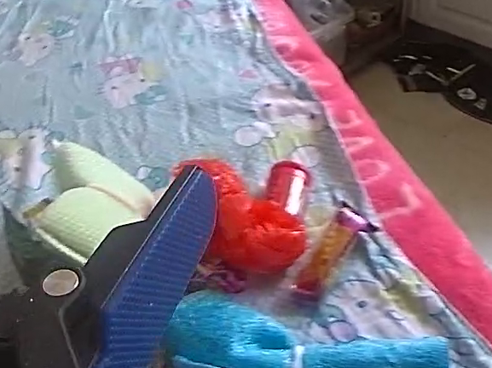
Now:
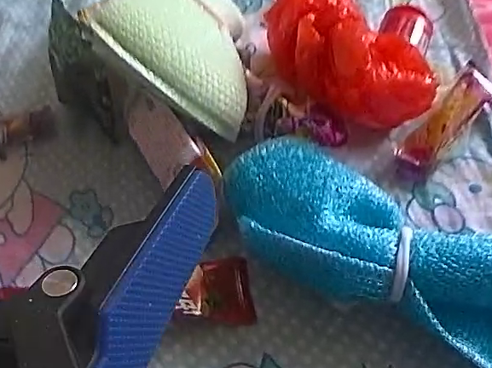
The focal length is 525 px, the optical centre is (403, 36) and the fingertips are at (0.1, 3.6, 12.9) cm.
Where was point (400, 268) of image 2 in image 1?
out of view
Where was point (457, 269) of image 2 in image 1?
out of view
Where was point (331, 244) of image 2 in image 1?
[242, 366]
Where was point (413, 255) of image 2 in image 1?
[305, 365]
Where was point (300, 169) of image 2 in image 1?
[211, 315]
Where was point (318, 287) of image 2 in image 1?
out of view
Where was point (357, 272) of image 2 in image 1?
out of view
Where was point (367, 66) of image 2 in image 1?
[246, 229]
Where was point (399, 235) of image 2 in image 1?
[292, 352]
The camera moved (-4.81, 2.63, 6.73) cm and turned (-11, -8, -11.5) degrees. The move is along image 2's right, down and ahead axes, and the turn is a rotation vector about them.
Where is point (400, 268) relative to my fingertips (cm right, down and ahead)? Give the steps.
In image 1: out of view, so can't triangulate
Depth by eye ≈ 18.4 cm
Right of the camera ≈ -0.1 cm
Down from the camera ≈ 8.8 cm
From the fingertips = (right, down, depth) − fingertips = (-0.1, 8.8, 18.4) − (0.1, 3.6, 12.9) = (-0.2, 5.2, 5.5) cm
Between the fingers? no
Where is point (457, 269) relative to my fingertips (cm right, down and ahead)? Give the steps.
In image 1: out of view, so can't triangulate
Depth by eye ≈ 18.8 cm
Right of the camera ≈ 2.1 cm
Down from the camera ≈ 9.1 cm
From the fingertips = (right, down, depth) − fingertips = (2.1, 9.1, 18.8) − (0.1, 3.6, 12.9) = (2.0, 5.5, 5.9) cm
Between the fingers? no
